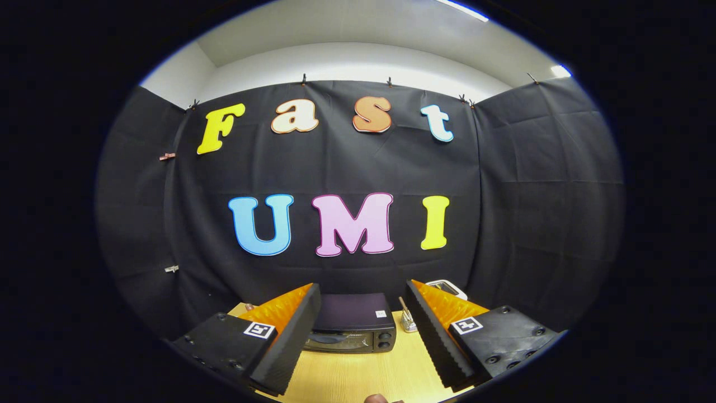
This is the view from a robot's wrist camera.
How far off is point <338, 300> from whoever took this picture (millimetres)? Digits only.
569
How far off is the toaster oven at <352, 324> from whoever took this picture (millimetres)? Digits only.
424
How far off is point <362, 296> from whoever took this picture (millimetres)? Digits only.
592
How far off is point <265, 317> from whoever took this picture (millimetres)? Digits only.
80
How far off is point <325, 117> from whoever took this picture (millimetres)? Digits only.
789
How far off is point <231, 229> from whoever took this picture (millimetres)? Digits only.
708
